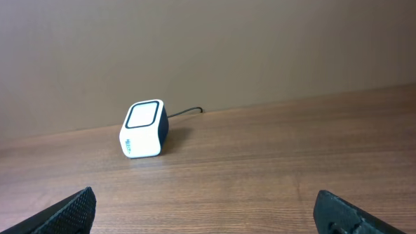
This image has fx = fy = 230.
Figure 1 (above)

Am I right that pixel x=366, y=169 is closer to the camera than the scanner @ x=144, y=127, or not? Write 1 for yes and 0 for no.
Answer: 1
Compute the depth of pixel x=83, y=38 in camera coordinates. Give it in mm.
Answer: 592 mm.
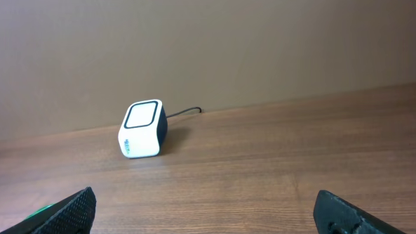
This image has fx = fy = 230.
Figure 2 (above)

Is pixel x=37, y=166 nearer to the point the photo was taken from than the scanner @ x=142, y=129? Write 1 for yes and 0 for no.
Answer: 0
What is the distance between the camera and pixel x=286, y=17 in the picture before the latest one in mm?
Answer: 519 mm.
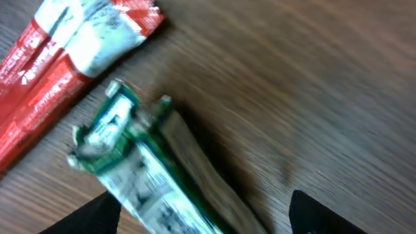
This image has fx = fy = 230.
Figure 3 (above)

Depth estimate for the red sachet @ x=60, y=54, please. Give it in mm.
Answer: 78 mm.
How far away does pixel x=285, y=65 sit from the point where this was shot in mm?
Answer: 83 mm.
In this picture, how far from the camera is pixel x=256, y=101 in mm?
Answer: 88 mm.
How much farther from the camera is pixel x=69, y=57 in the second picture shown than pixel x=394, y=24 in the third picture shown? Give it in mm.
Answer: 541 mm.
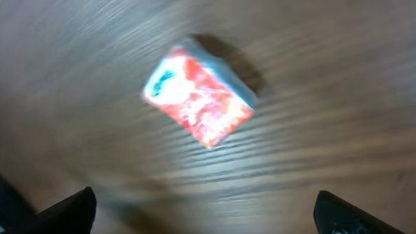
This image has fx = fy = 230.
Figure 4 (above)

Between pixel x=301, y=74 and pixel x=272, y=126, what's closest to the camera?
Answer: Pixel x=301, y=74.
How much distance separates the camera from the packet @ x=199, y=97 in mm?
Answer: 150 mm.
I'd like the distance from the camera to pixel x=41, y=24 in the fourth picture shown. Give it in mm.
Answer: 200 mm.
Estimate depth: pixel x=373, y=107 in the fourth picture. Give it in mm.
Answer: 157 mm.
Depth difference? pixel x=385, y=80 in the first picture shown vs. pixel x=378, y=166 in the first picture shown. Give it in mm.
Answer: 218 mm.
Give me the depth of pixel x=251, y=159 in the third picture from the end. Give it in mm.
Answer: 417 mm.
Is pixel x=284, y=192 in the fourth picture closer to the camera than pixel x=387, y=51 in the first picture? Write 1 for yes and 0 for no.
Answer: 1
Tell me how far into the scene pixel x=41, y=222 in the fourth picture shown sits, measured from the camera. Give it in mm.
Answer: 65 mm.
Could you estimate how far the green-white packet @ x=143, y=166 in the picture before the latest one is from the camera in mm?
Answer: 67 mm.
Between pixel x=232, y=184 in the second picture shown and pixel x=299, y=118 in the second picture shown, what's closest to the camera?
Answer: Pixel x=232, y=184 in the second picture shown.
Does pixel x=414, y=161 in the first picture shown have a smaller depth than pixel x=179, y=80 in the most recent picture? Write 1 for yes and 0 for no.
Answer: 0
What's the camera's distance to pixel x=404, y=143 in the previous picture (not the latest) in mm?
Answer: 89 mm.
